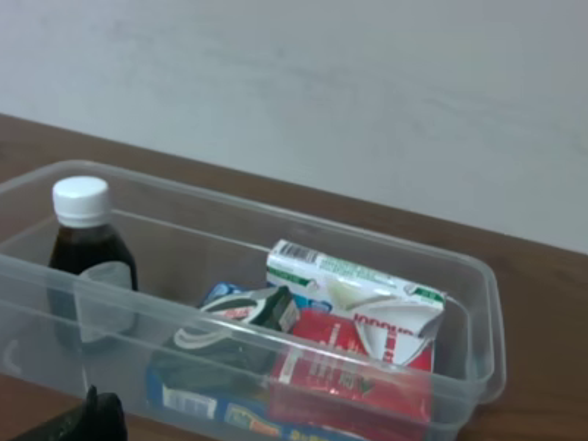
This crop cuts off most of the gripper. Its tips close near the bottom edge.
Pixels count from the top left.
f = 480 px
Depth-wise, along the approach, the bottle @ [87, 257] lies in front of the fingers by 18.6cm.
For the fingers to line up with the bottle @ [87, 257], the hand should shift 16.5cm to the left.
